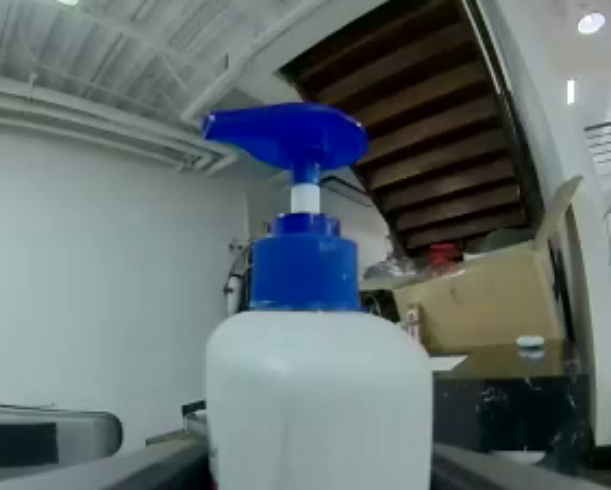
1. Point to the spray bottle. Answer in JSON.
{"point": [320, 469]}
